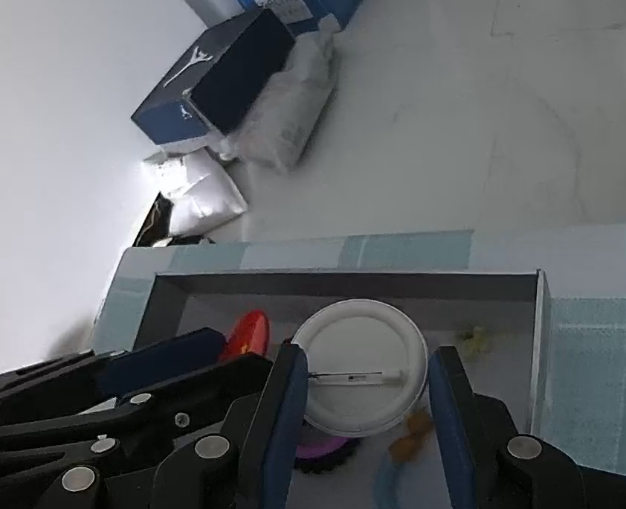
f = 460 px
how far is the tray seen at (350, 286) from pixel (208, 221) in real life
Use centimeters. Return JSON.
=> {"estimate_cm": 88.1}
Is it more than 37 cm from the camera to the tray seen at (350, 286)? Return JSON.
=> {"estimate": false}
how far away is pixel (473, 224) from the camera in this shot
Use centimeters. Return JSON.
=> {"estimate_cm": 70.8}
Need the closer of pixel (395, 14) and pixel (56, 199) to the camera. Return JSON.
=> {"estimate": "pixel (56, 199)"}
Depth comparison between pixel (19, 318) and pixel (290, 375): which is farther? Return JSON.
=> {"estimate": "pixel (19, 318)"}
